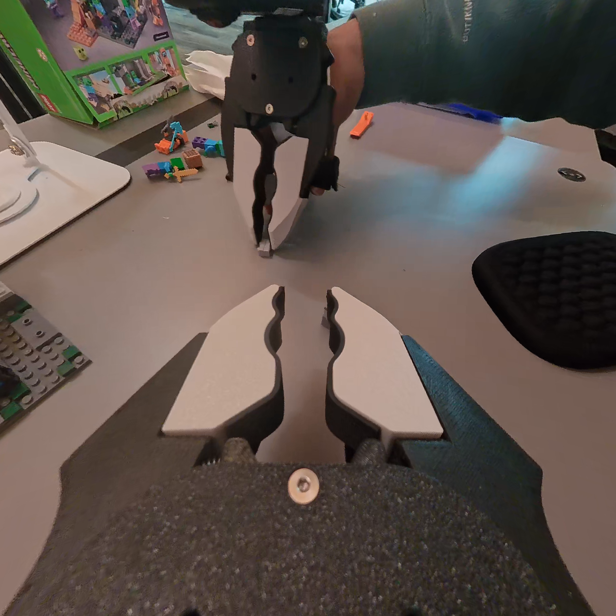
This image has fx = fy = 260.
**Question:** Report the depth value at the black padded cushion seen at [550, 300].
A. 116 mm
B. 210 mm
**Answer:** B

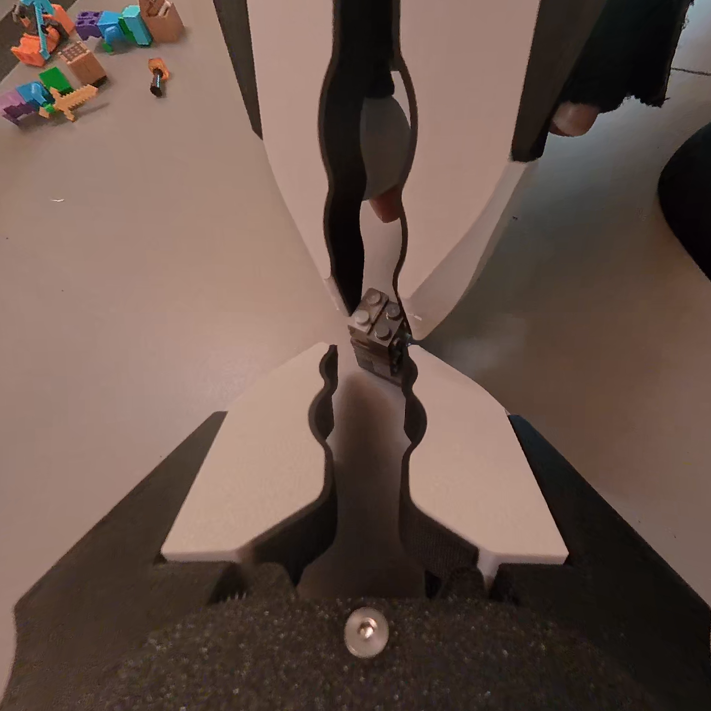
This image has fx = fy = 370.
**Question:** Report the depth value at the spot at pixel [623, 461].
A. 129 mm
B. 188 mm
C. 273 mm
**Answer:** A

